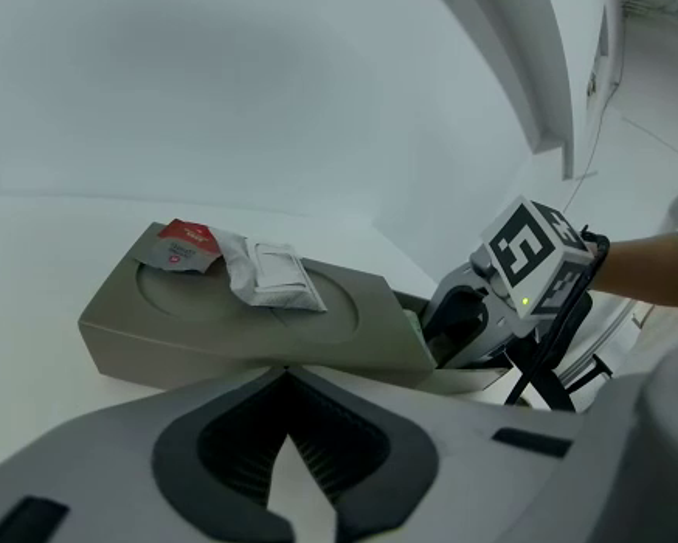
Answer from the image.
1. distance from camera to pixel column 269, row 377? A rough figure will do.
9 centimetres
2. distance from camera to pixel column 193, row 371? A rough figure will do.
12 centimetres
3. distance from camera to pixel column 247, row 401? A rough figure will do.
7 centimetres
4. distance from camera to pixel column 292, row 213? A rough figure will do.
47 centimetres
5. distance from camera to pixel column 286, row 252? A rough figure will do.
19 centimetres
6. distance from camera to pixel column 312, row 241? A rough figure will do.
42 centimetres
